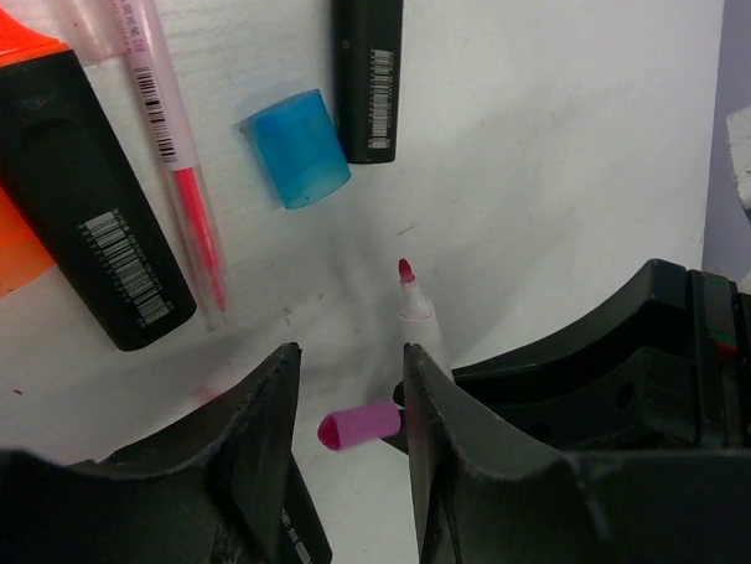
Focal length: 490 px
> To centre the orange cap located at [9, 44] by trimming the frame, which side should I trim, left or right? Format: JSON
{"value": "right"}
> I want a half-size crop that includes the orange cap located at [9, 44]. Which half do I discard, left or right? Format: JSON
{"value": "right"}
